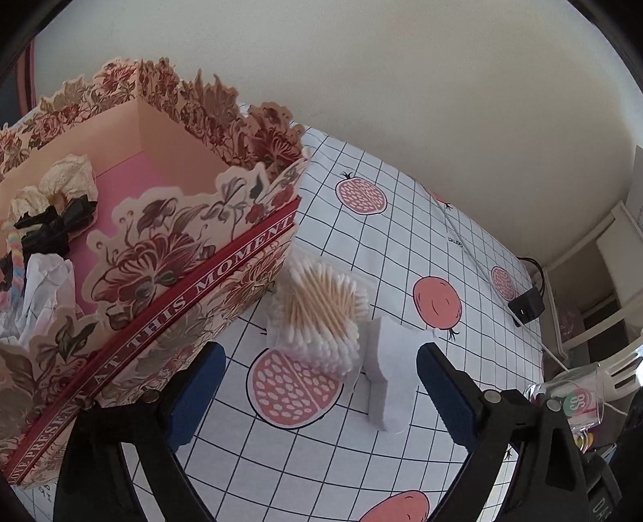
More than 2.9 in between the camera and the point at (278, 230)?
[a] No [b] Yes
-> [b]
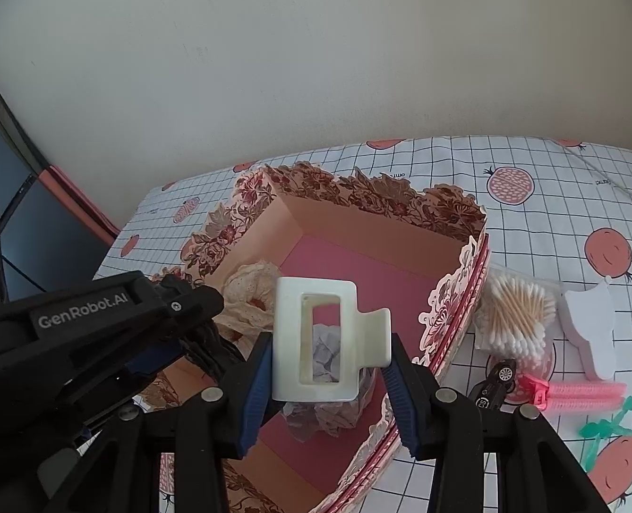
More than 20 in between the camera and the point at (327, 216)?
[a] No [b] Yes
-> [a]
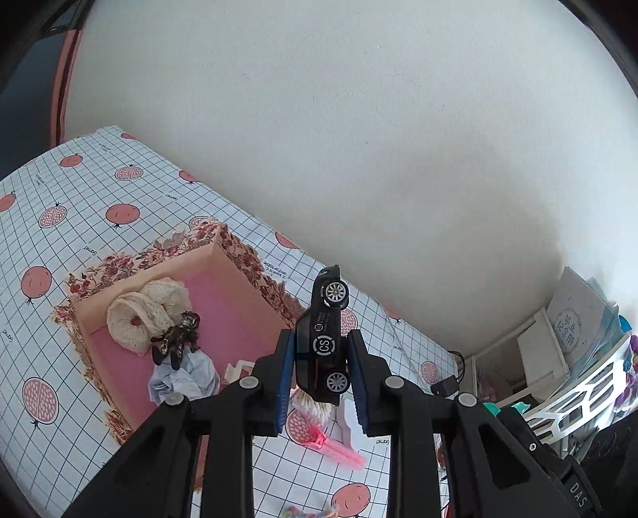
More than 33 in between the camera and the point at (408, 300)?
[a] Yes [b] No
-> [b]
